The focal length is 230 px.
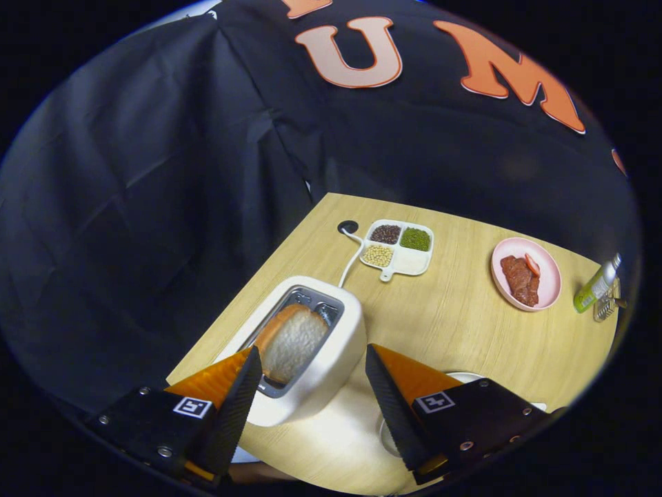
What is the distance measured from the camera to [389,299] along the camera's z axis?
1.428 ft

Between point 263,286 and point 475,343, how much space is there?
0.495 m

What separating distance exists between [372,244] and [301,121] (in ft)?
2.115

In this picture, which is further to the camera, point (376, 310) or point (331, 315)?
point (376, 310)

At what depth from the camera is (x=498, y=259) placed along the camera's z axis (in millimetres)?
423

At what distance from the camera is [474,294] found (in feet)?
1.293

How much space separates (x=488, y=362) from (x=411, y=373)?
1.140ft

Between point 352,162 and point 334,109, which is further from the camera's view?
point 352,162

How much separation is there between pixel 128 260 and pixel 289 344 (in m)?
0.685

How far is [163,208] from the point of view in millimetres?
595

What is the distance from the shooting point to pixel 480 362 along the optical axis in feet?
0.946

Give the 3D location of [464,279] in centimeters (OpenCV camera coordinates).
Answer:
(28.9, 7.3, 42.4)

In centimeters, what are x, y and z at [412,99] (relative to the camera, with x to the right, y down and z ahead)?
(23.8, -47.2, 46.5)

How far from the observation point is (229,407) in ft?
0.213

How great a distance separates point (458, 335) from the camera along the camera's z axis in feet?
1.127

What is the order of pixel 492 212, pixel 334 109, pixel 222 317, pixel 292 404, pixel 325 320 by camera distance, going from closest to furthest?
pixel 292 404 < pixel 325 320 < pixel 222 317 < pixel 492 212 < pixel 334 109

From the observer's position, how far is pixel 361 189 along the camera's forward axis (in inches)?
35.88
